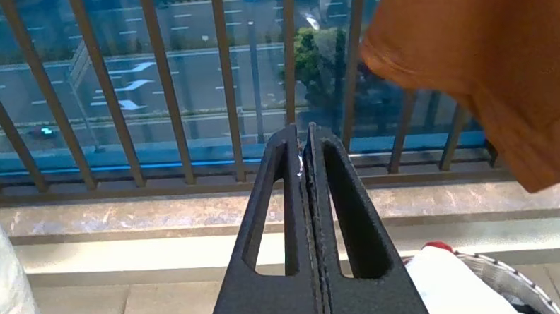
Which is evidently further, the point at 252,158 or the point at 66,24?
the point at 252,158

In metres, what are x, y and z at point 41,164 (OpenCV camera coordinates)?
(-0.640, 0.020, 1.189)

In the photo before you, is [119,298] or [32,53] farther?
[119,298]

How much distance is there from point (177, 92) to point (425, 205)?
67.9 centimetres

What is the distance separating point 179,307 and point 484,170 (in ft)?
3.020

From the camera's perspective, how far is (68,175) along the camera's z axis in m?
1.220

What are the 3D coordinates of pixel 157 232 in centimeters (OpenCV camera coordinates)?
(-32.5, 19.6, 118.1)

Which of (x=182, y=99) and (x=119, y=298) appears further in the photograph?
(x=119, y=298)

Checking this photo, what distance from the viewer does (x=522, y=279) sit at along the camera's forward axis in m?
0.949

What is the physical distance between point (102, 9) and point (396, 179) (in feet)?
2.631

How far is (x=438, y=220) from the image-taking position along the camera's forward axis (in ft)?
3.890

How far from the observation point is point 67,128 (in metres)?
1.066

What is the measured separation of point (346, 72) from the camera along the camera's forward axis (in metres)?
1.004

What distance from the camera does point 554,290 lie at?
1.294 metres

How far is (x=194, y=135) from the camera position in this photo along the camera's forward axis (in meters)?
1.135

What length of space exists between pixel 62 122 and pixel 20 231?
35.3 centimetres

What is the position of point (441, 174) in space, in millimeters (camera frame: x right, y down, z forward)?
(409, 45, 1198)

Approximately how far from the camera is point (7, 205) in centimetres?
121.7

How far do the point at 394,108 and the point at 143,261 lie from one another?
812mm

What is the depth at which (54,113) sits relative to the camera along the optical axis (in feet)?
3.398

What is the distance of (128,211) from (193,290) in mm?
329
